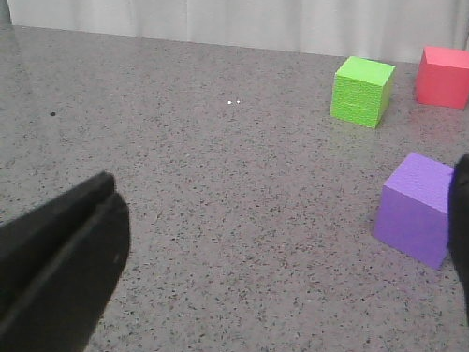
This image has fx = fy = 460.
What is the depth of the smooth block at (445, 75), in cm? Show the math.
True size ≈ 7.9 cm
Edges: (441, 105), (450, 48)
Size in the image = √((450 − 441)² + (105 − 48)²) = 58 px
Distance from the camera = focal length × true size ÷ size in the image = 460 × 7.9 ÷ 58 = 62.7 cm
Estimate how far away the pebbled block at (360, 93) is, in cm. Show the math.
True size ≈ 8.1 cm
Edges: (353, 122), (369, 60)
Size in the image = √((369 − 353)² + (122 − 60)²) = 64 px
Distance from the camera = focal length × true size ÷ size in the image = 460 × 8.1 ÷ 64 = 58.2 cm
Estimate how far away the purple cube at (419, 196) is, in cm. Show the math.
True size ≈ 8.2 cm
Edges: (408, 253), (427, 159)
Size in the image = √((427 − 408)² + (253 − 159)²) = 96 px
Distance from the camera = focal length × true size ÷ size in the image = 460 × 8.2 ÷ 96 = 39.3 cm
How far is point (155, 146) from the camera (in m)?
0.50
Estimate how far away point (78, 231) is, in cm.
7.9
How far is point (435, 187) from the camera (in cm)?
37.4
